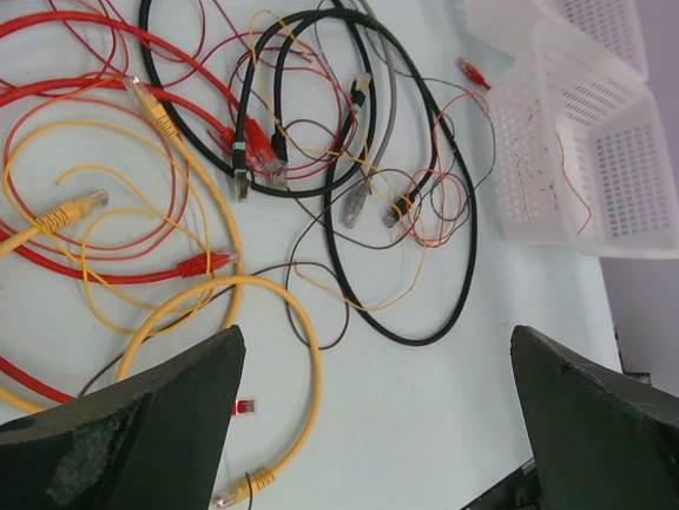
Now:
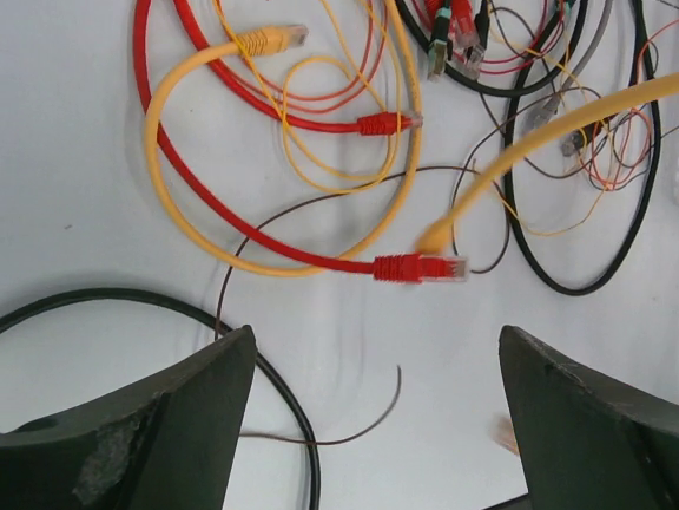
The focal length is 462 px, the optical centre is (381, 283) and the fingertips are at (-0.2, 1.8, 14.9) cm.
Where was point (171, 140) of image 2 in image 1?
out of view
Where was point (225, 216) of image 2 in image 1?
[45, 393]
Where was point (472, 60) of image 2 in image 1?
[276, 175]
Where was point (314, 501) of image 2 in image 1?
out of view
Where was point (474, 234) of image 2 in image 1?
[315, 316]
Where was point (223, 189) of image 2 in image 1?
[44, 370]
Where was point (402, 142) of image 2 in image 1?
[226, 268]
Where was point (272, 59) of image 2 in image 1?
[78, 226]
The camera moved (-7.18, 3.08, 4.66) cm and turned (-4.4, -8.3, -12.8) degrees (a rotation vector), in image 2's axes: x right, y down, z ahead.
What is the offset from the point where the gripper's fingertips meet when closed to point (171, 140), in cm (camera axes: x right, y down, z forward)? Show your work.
In image 1: out of view, so can't triangulate
Estimated depth ≈ 23.9 cm
Right of the camera = (x - centre x) × depth / focal length = (171 - 381) × 23.9 / 462 = -10.9 cm
Down from the camera = (y - centre y) × depth / focal length = (140 - 283) × 23.9 / 462 = -7.4 cm
Offset = (right, down, depth) - fingertips = (-10.9, -7.4, 23.9) - (-0.2, 1.8, 14.9) = (-10.7, -9.2, 9.0) cm
Between the fingers? no
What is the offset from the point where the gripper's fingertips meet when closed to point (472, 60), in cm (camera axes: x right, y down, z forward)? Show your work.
In image 1: (276, 175)
Lens distortion: small
Corrected for the turn = (276, 175) rotated by (4.4, 8.3, 12.8) degrees = (373, 126)
Disparity in x = 373 - 472 = -99 px
Pixels from centre = 373 - 381 = -8 px
Depth = (focal length × move right - pixels from centre × move ahead) / disparity = (462 × (-7.18) - (-8) × 4.66) / (-99) = (-3317.16 - (-37.28)) / (-99) = -3279.88 / (-99) = 33.1 cm
Right of the camera = (x - centre x) × depth / focal length = (472 - 381) × 33.1 / 462 = 6.5 cm
Down from the camera = (y - centre y) × depth / focal length = (60 - 283) × 33.1 / 462 = -16.0 cm
Offset = (right, down, depth) - fingertips = (6.5, -16.0, 33.1) - (-0.2, 1.8, 14.9) = (6.7, -17.8, 18.2) cm
Between the fingers? no
